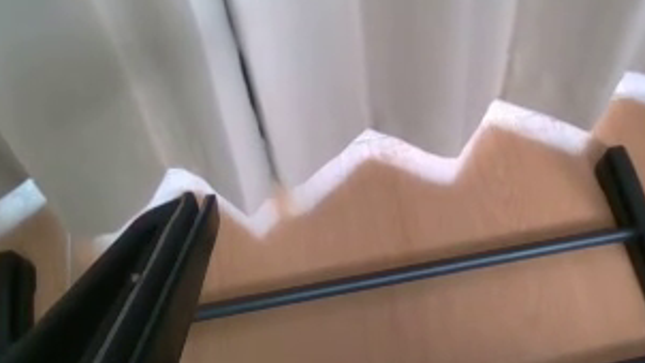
Depth of the point at (x=616, y=67) from the viewer? [cm]
Answer:
79.6 centimetres
Say which is more distant from the camera: the point at (x=477, y=227) or the point at (x=54, y=139).
Answer:
the point at (x=477, y=227)
The point at (x=268, y=327) is how far from the point at (x=370, y=255)? [cm]
Answer:
15.2 centimetres
Check: the point at (x=268, y=327) nearer than 40 centimetres to camera?
Answer:
no
